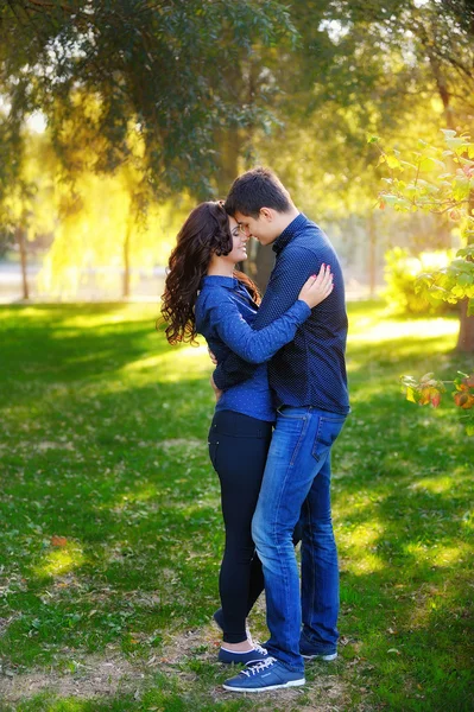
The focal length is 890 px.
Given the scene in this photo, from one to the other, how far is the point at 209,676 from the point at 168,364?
10919 millimetres

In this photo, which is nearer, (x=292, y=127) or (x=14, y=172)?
(x=14, y=172)

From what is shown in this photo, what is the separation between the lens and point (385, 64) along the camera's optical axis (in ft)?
41.0

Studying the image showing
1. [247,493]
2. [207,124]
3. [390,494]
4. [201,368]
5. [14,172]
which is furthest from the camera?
[201,368]

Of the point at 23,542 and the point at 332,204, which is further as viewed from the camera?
the point at 332,204

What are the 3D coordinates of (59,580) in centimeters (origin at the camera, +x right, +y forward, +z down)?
(-108, 540, 137)

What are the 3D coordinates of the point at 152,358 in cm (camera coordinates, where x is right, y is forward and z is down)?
(-149, 1566, 5)

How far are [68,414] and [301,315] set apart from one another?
7434 mm

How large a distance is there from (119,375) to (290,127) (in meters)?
4.95

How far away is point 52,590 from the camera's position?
17.2 feet

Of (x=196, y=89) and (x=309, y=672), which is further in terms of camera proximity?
(x=196, y=89)

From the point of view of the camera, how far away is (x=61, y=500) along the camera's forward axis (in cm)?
709

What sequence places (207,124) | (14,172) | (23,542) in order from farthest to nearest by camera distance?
(14,172) → (207,124) → (23,542)

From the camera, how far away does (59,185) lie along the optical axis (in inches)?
489

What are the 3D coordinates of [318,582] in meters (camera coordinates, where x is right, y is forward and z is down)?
(0.39, 4.25, 1.08)

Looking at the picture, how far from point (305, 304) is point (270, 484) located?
79cm

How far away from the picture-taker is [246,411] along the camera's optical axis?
3.81m

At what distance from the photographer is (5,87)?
991 centimetres

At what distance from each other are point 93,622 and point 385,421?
18.3ft

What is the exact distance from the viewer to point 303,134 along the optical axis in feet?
49.9

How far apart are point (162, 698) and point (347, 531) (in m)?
2.60

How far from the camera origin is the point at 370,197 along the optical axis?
15.8m

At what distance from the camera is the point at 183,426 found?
10.0m
